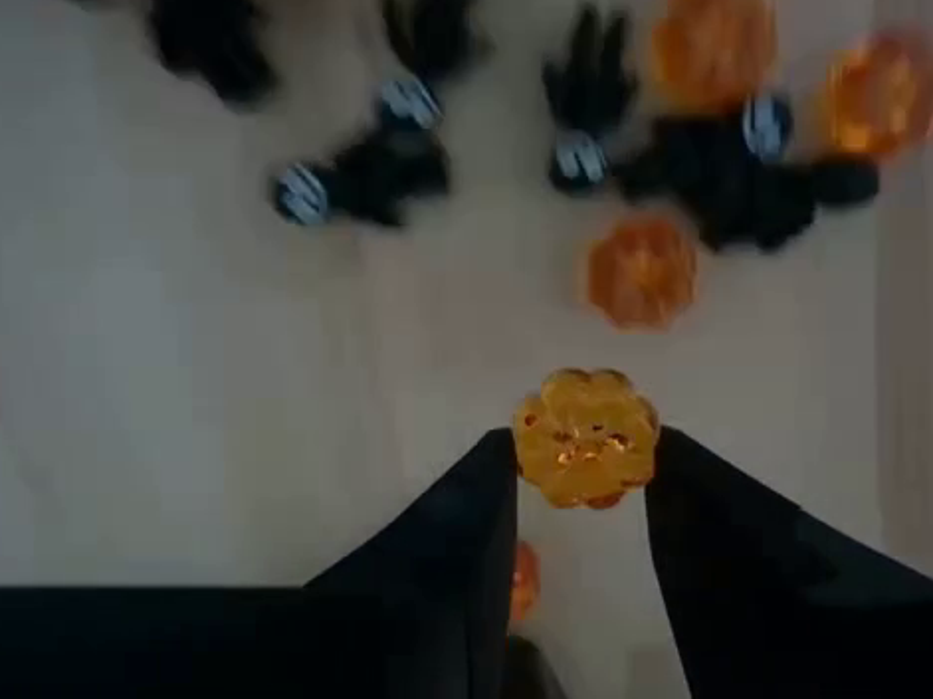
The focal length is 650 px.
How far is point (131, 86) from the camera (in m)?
0.126
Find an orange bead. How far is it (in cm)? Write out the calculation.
Position in the image: (890, 78)
Opposite edges: (888, 32), (888, 155)
Span in the image = 155 - 32 = 123 px
Actual span ≈ 2.4 cm
Distance from the camera = focal length · actual span / span in the image = 650 · 2.4 / 123 = 12.7 cm
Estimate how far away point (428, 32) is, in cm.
11.9
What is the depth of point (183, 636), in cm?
3.6
